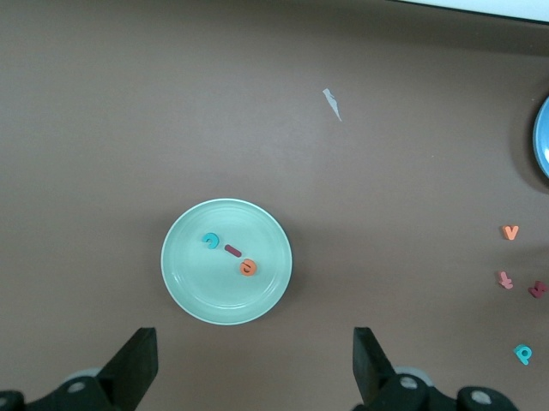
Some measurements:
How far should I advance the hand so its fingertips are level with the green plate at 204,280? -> 36 cm
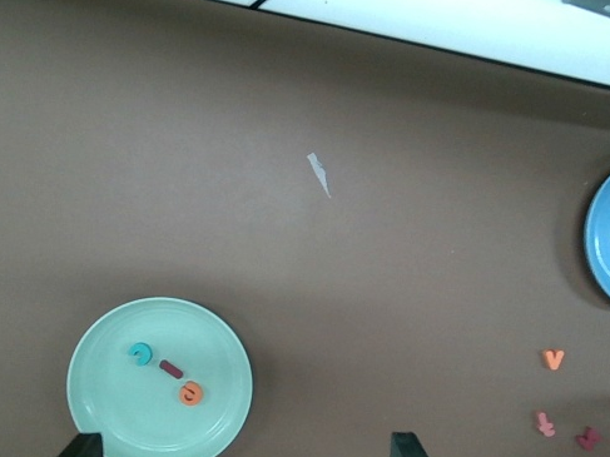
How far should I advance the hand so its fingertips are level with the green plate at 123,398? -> 37 cm
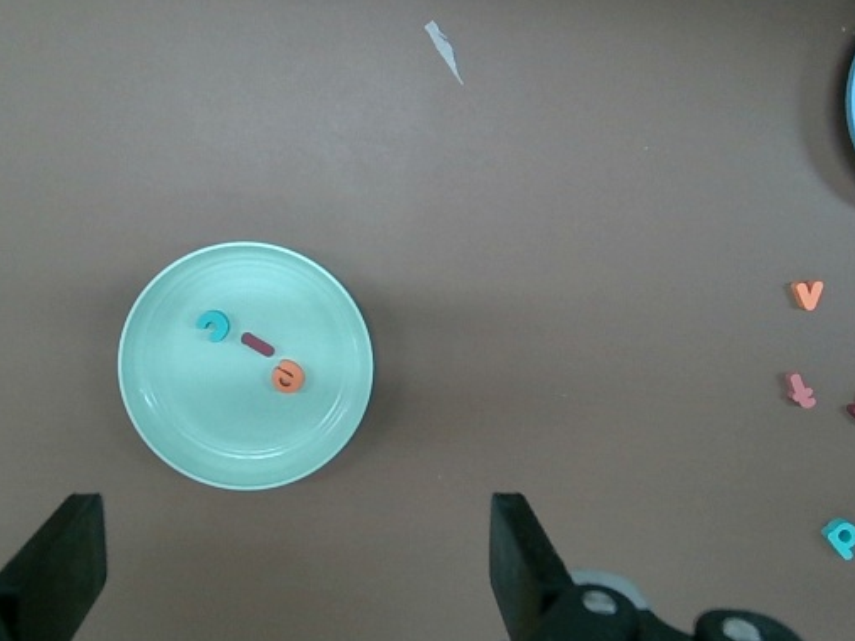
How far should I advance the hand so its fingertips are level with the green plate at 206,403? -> 36 cm
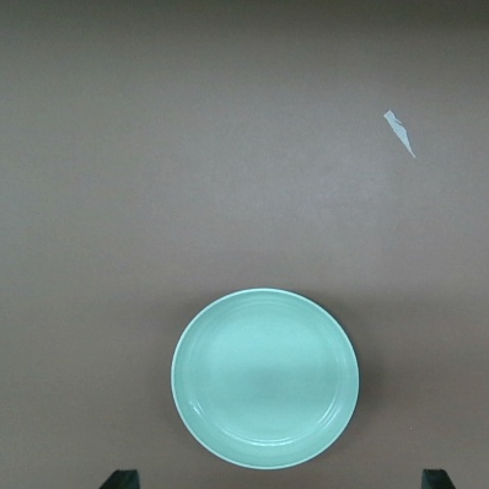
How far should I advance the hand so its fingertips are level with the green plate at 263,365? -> 35 cm
